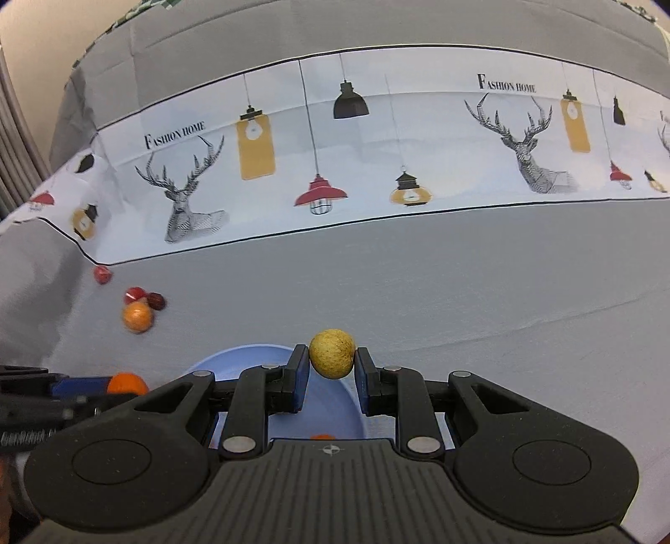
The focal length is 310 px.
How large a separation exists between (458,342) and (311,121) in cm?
40.3

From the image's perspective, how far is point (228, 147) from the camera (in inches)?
19.35

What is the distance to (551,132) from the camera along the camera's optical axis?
17.05 inches

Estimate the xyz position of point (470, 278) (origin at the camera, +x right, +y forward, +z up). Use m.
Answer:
(0.155, 0.332, 0.003)

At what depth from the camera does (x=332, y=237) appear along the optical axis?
1.380 feet

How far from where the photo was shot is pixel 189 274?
1.369 ft

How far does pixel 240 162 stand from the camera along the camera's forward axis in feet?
1.620

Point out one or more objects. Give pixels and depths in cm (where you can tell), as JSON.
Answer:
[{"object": "white printed cloth band", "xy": [335, 159]}, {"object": "yellow-brown round fruit", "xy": [332, 354], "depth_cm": 14.6}]

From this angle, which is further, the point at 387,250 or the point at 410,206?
the point at 410,206

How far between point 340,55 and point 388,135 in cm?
16.4

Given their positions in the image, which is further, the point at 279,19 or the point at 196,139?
the point at 196,139

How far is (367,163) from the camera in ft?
1.561

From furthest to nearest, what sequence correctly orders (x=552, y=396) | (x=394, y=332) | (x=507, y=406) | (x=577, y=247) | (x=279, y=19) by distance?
(x=279, y=19) → (x=577, y=247) → (x=394, y=332) → (x=552, y=396) → (x=507, y=406)

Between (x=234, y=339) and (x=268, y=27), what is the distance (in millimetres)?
498

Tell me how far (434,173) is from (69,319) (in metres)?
0.651

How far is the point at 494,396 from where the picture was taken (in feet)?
0.261

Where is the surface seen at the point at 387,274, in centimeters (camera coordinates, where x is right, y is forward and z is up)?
(6.2, 35.8, 0.8)

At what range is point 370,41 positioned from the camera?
406 mm
